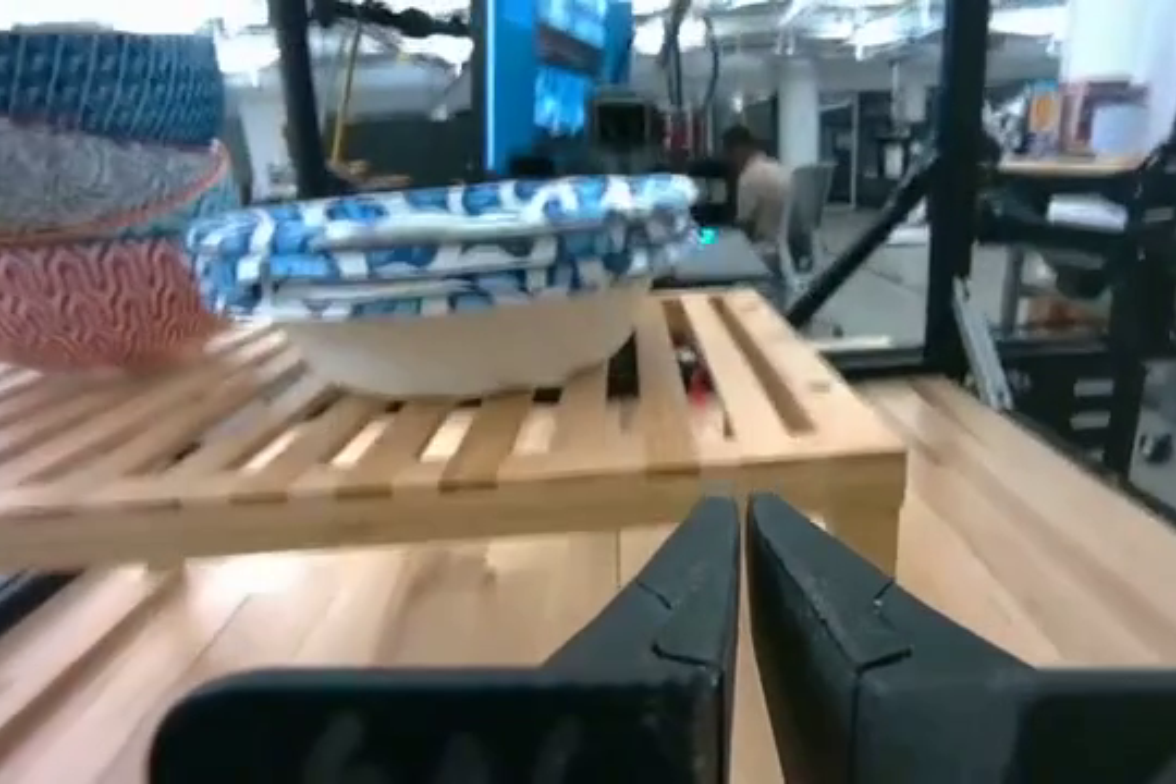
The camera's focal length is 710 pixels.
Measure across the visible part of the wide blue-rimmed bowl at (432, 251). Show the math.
Physical span ≈ 15.9 cm
Edge pixels: (197, 272), (693, 228)
Span in the image = √((693 - 197)² + (272 - 228)²) = 498 px
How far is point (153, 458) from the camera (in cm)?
20.9
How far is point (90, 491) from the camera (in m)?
0.188
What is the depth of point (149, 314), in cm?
27.8
